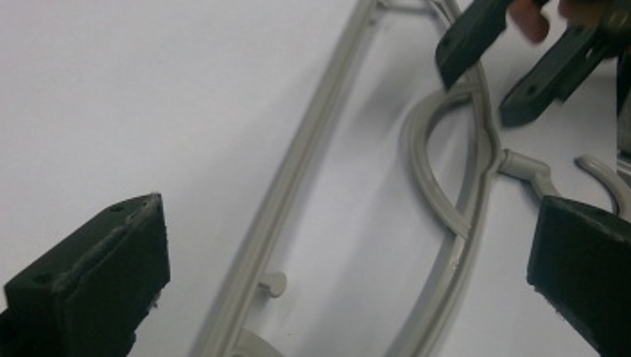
pixel (346,339) depth value (millimeters):
158
camera depth of pixel (556,33) (millimeters):
325
camera depth of pixel (205,223) (millimeters):
181
further back: pixel (316,343) or pixel (20,298):
pixel (316,343)
pixel (259,298) camera depth (millimeters):
163
pixel (309,259) range from camera (millimeters):
177
